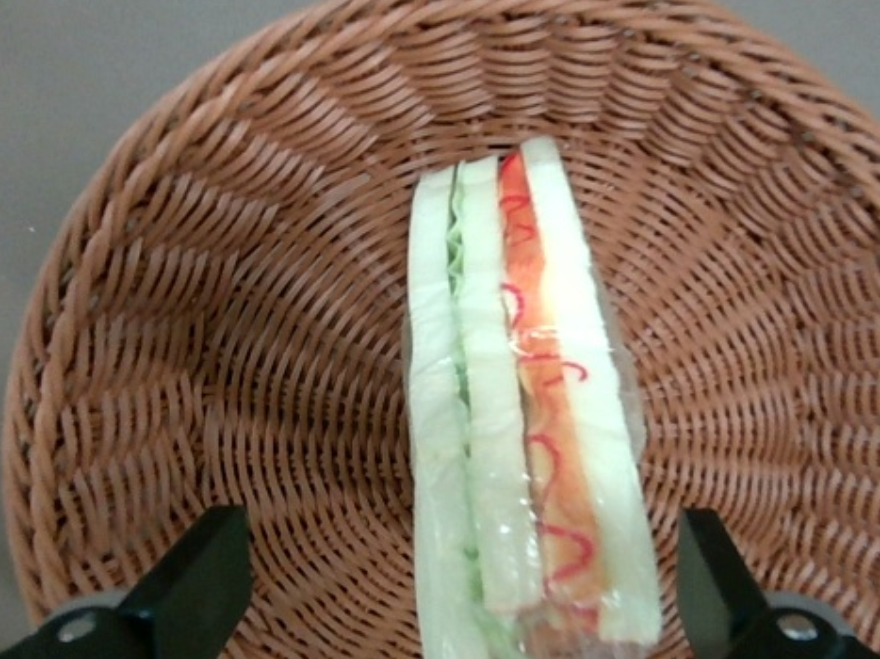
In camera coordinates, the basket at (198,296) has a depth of 0.24 meters.
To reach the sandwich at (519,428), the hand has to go right.
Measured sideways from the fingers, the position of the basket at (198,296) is 0.09 meters to the left.
